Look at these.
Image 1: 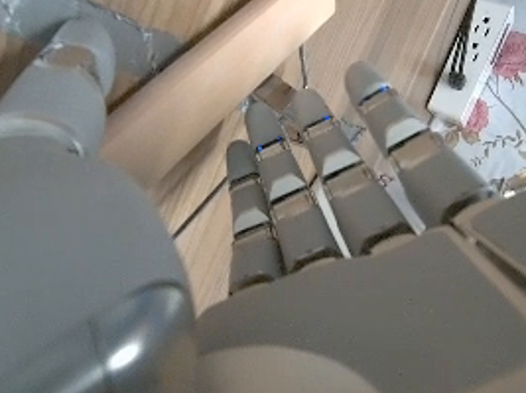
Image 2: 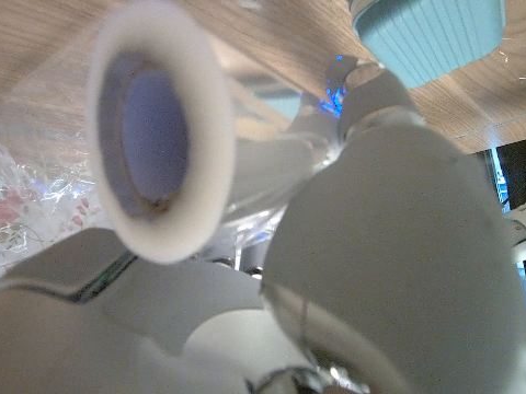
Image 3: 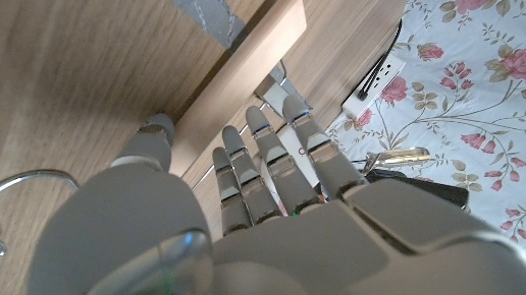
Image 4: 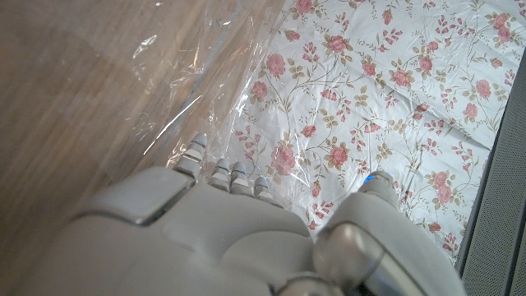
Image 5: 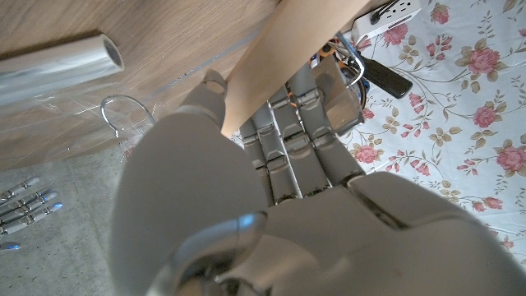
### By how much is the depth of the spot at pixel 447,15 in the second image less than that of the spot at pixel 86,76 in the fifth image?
7.4 cm.

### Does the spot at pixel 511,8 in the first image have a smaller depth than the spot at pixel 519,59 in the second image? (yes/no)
No.

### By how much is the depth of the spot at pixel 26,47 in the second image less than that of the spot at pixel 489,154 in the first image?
38.5 cm.

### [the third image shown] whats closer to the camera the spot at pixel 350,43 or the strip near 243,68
The strip near 243,68.

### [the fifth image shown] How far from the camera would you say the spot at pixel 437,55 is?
About 49.0 cm.

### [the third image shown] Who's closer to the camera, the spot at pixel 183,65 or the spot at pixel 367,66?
The spot at pixel 183,65.

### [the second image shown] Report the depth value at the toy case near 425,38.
About 19.3 cm.

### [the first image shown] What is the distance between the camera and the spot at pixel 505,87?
About 57.7 cm.

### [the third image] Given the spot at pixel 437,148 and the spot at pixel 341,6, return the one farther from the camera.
The spot at pixel 437,148.

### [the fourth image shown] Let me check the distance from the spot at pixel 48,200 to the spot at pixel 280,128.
About 49.9 cm.

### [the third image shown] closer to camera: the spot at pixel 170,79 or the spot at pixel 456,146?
The spot at pixel 170,79.

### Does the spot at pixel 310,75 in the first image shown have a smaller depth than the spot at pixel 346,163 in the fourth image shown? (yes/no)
Yes.

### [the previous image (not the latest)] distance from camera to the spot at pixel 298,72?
About 58.4 cm.

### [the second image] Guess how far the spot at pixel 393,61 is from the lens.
About 21.3 cm.

